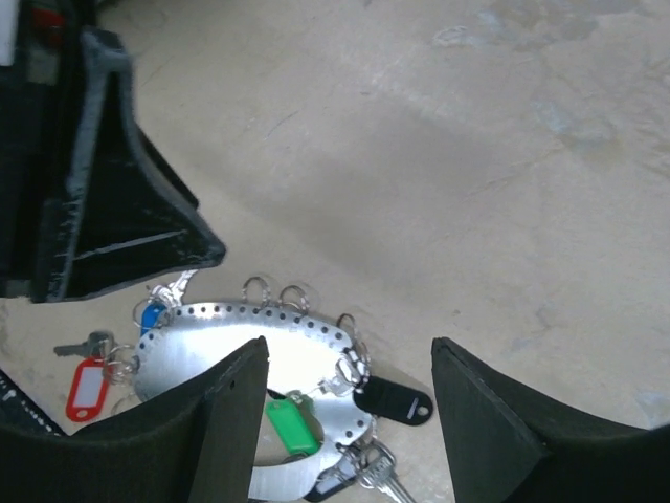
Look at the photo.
- relative to the red tag at [90, 385], is the green tag at [284, 414] left or right in the picture?
- Right.
- Which way, left or right, should the red tag at [90, 385] be dragged across the image to reach the black tag at [395, 402]?
- Right.
- moving the gripper 1.7 centimetres forward: do the fingertips end up past the green tag at [284, 414]?
- No.
